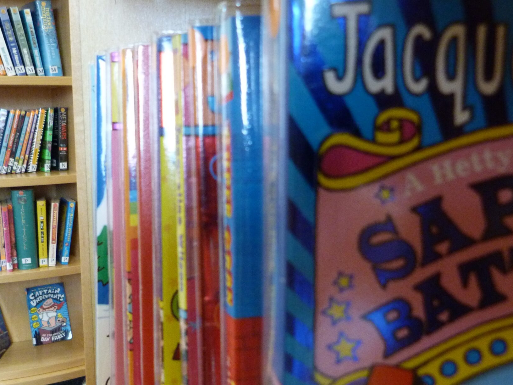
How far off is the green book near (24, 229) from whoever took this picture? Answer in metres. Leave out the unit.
1.67

